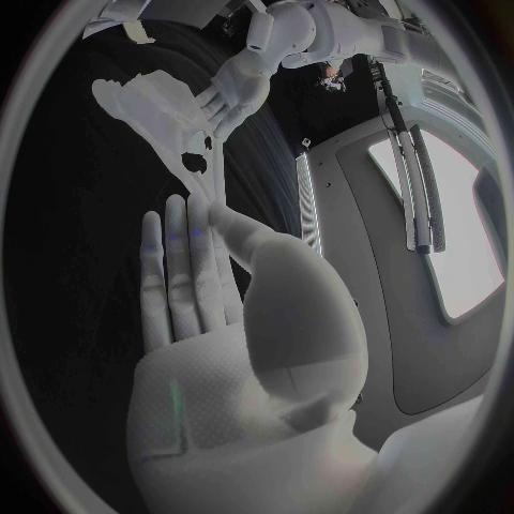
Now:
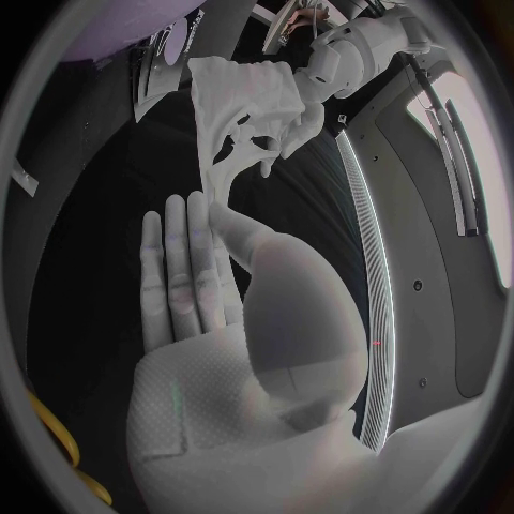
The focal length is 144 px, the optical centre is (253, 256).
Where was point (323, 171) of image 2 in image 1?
[275, 179]
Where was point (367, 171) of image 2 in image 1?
[319, 194]
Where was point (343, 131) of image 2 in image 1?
[304, 153]
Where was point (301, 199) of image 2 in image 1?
[243, 194]
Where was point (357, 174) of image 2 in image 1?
[308, 194]
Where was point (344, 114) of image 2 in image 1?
[309, 138]
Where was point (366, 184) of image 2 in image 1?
[315, 206]
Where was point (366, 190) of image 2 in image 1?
[314, 210]
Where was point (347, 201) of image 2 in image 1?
[293, 216]
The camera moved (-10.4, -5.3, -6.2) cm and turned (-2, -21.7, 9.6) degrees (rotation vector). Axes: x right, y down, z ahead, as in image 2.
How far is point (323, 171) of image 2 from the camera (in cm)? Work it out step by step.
Same point in image 1: (275, 179)
Lens distortion: too large to triangulate
Depth ≈ 122.2 cm
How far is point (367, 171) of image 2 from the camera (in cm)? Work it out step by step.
Same point in image 1: (319, 194)
Lens distortion: too large to triangulate
Depth ≈ 140.7 cm
